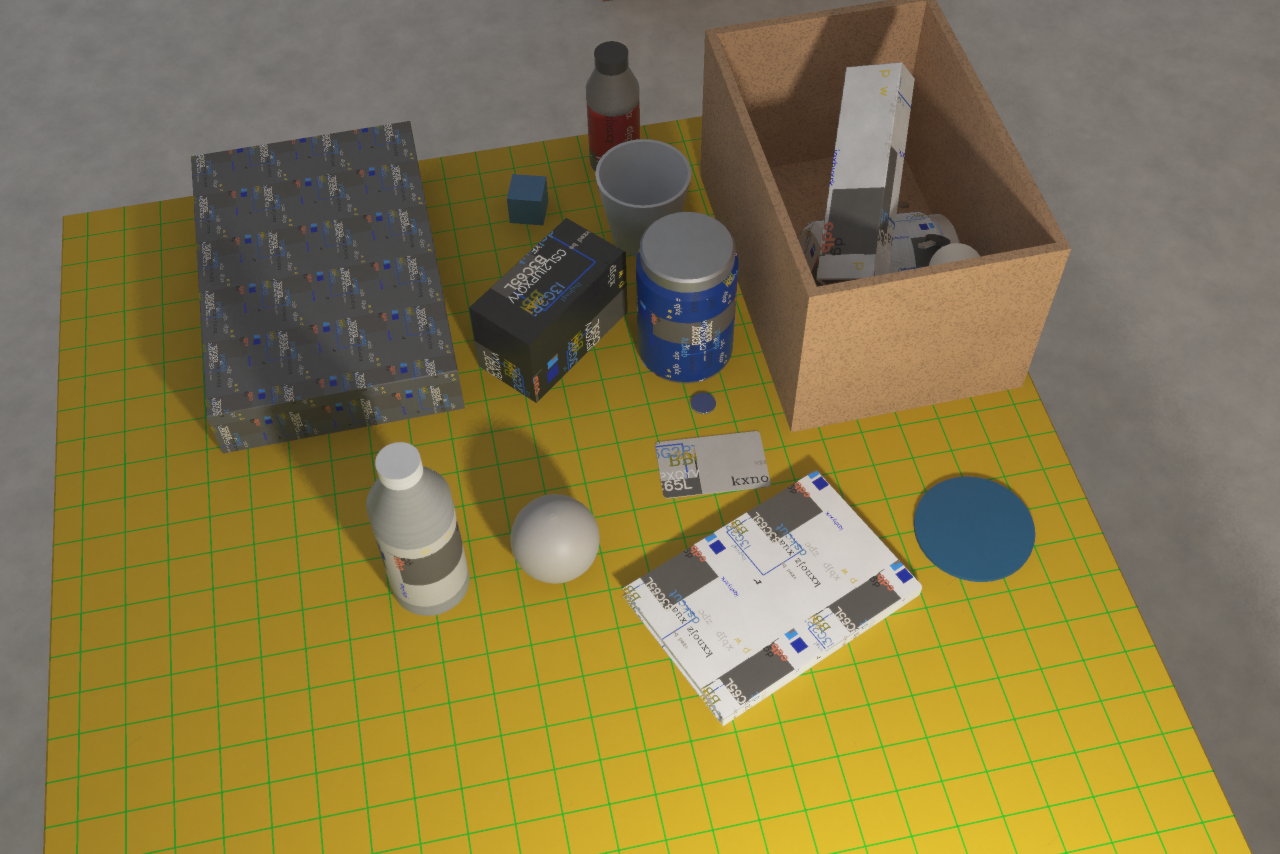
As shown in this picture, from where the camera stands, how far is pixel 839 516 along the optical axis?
1.088 metres

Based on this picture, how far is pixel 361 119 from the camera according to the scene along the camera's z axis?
2.371 meters

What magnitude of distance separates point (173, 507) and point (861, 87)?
0.635 meters

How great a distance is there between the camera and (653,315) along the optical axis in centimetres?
111.6

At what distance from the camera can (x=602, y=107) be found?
1.249m

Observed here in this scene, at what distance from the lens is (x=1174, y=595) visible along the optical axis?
184.1 centimetres

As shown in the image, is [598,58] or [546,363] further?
[598,58]

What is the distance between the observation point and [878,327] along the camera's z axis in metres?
1.060

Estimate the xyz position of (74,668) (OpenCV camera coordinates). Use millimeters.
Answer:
(-416, 177, 1037)

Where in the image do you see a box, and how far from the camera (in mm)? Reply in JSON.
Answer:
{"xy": [866, 173], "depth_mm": 1087}

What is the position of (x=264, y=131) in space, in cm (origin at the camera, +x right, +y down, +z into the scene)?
(-62.7, -49.4, 235.7)

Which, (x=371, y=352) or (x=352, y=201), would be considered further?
(x=352, y=201)

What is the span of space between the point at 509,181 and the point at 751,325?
0.279 m

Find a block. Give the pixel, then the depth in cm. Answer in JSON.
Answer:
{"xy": [527, 199], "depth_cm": 126.0}

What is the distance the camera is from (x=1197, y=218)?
2.221 m

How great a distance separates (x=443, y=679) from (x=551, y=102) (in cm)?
154.6

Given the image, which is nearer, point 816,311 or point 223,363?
point 816,311

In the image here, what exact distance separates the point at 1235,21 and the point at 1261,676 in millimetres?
1282

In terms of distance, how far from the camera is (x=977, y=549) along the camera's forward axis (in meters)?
1.081
